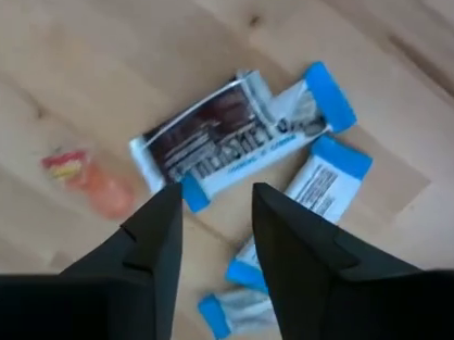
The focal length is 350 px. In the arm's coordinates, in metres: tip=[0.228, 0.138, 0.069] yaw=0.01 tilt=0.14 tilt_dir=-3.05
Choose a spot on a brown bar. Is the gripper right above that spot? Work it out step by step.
Brown bar: at (211, 142)
Spot straight below the gripper: (235, 133)
Gap right in the picture ≈ -0.012 m
Gap up in the picture ≈ -0.005 m
Picture right, in the arm's axes = (cos(yaw), sin(yaw)) = (cos(0.01), sin(0.01)) = (1.000, 0.010)
Picture up, in the arm's axes = (-sin(yaw), cos(yaw)) = (-0.010, 1.000)
Move = gap right · picture right + gap up · picture up = -0.012 · (1.000, 0.010) + (-0.005) · (-0.010, 1.000) = (-0.012, -0.005) m
Goal = tip + move = (0.228, 0.138) + (-0.012, -0.005) = (0.216, 0.133) m
Distance to move = √((-0.012)² + (-0.005)²) = 0.013 m
Lined up (within 0.02 m)? 0.013 < 0.02, so yes
